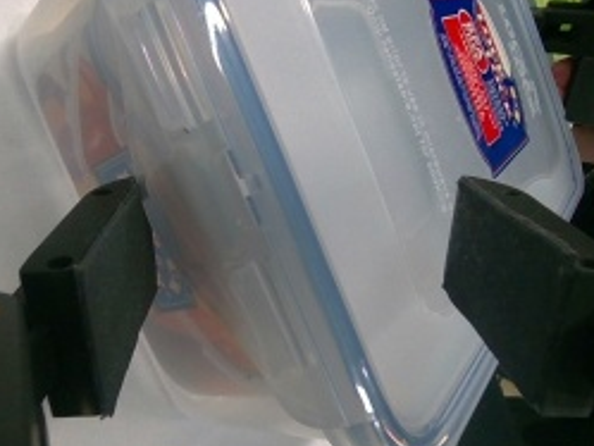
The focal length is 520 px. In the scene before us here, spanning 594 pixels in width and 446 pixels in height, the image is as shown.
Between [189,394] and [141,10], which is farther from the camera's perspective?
[189,394]

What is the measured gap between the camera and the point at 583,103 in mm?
189

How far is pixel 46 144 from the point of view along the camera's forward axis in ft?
0.40

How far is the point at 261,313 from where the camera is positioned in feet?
0.26

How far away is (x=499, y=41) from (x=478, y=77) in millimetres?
36

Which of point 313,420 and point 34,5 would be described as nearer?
point 313,420

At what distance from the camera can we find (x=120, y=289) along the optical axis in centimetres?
7.5

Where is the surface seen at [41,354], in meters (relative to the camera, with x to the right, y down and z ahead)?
(-0.031, 0.016, 0.062)

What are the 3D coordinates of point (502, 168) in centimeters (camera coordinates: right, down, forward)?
(5.3, -1.4, 13.8)

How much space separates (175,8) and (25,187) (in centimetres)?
6.9

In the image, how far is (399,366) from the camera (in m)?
0.09

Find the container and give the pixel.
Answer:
[323,180]

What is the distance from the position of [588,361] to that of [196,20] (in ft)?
0.22

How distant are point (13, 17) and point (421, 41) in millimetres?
96

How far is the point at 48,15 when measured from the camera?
0.351 ft

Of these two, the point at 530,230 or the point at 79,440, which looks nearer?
the point at 530,230

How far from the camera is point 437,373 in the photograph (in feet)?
0.31

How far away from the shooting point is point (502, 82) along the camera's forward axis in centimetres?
15.7
